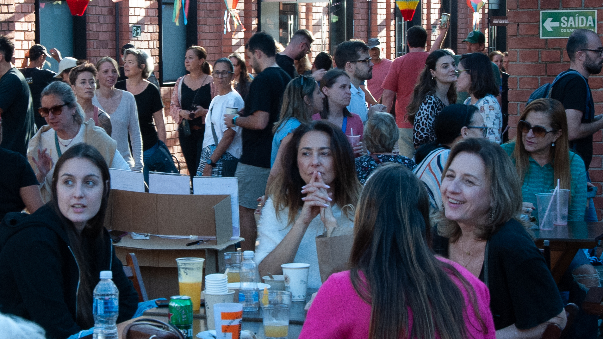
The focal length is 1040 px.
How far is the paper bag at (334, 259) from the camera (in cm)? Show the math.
Opposite edges: (322, 234), (322, 283)
Real size: about 19.9 cm
Size in pixels = 283 - 234 = 49 px
Depth = focal length * real size / size in pixels = 1040 * 19.9 / 49 = 422.4 cm
